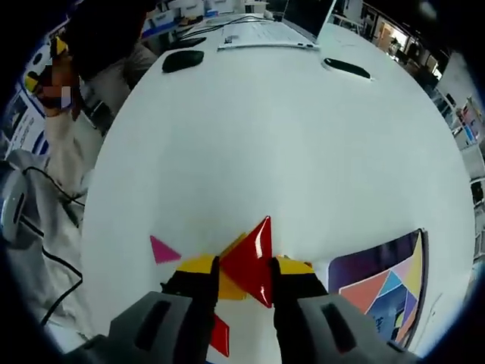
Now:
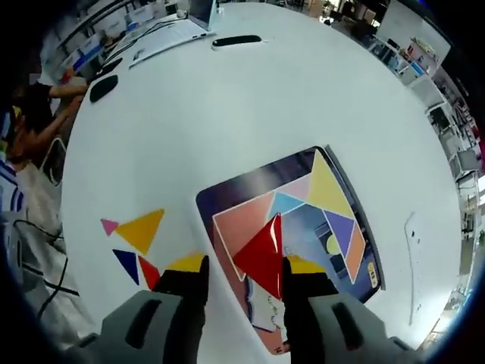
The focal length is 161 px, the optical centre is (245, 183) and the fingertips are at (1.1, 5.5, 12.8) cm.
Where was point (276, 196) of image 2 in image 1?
[389, 275]
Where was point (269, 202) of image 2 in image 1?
[383, 280]
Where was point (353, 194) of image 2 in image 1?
[425, 277]
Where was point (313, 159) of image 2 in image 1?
[416, 241]
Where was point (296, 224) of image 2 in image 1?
[390, 302]
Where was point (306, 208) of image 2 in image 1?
[400, 288]
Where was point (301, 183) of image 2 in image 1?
[405, 263]
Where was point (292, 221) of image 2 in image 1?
[389, 298]
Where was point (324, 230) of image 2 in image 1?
[401, 307]
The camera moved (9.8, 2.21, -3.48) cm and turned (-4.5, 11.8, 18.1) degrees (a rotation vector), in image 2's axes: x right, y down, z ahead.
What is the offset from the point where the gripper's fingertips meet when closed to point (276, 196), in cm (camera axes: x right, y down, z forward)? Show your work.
Same point in image 1: (389, 275)
Lens distortion: too large to triangulate
Depth by eye ≈ 14.6 cm
Right of the camera ≈ 2.9 cm
Down from the camera ≈ 1.3 cm
From the fingertips = (right, down, depth) - fingertips = (2.9, 1.3, 14.6) - (1.1, 5.5, 12.8) = (1.8, -4.2, 1.8) cm
Between the fingers? no
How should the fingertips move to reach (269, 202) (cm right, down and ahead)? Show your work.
Same point in image 1: (383, 280)
Lens distortion: too large to triangulate
Depth by eye ≈ 14.4 cm
Right of the camera = (x - centre x) * depth / focal length = (269 - 245) * 14.4 / 161 = 2.1 cm
Down from the camera = (y - centre y) * depth / focal length = (202 - 183) * 14.4 / 161 = 1.7 cm
From the fingertips = (right, down, depth) - fingertips = (2.1, 1.7, 14.4) - (1.1, 5.5, 12.8) = (1.0, -3.8, 1.6) cm
Between the fingers? no
